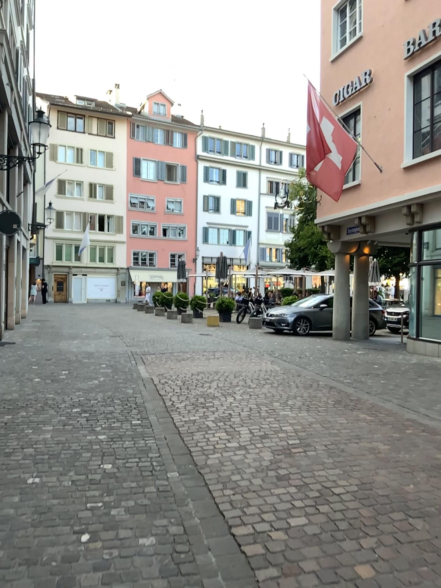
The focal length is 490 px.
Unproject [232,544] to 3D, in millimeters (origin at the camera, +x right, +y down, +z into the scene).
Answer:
(68, 1413, 2703)

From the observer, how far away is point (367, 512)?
3057 mm

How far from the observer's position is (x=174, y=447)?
14.3 feet

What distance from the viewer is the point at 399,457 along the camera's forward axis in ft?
13.4

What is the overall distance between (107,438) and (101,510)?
56.4 inches

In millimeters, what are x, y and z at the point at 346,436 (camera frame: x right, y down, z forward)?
(1196, 1399, 4617)

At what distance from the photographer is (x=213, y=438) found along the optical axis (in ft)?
15.0

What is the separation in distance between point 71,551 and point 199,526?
0.74 metres

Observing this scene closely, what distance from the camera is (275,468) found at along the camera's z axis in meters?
3.83

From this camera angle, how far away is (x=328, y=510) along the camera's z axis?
3094mm

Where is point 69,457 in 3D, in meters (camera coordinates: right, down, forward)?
(-1.23, 1.39, 4.02)

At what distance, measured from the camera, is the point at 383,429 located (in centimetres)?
484

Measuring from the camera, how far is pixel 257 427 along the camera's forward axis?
4879 millimetres

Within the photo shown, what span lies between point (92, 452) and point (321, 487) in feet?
6.34

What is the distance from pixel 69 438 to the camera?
14.5ft
